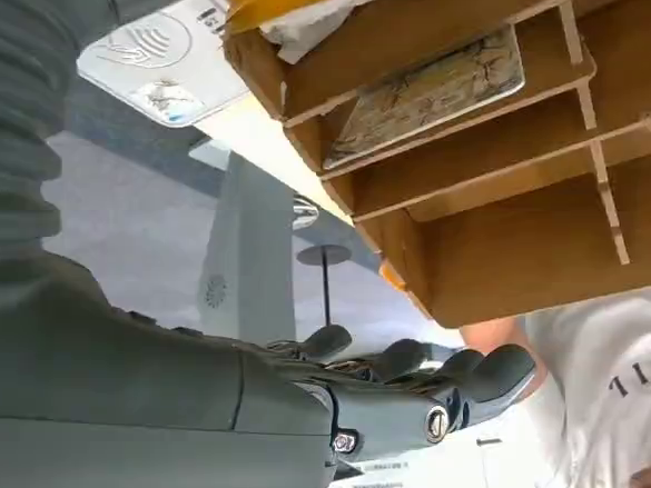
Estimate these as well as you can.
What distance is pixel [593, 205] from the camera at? Approximately 22.1 centimeters.
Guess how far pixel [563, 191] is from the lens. Approximately 23.0 centimeters.
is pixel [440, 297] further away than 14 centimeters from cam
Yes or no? Yes.
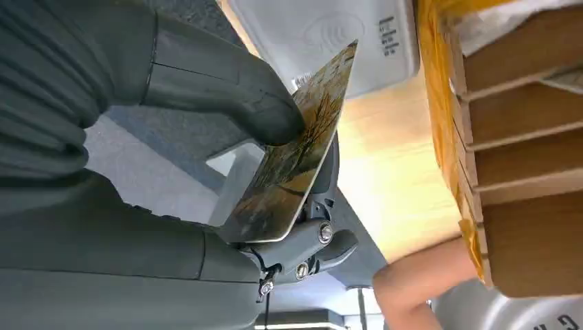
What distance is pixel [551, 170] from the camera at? Approximately 14.1 centimeters.
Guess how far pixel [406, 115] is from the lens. Approximately 25.6 centimeters.
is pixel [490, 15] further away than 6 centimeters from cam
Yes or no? Yes.
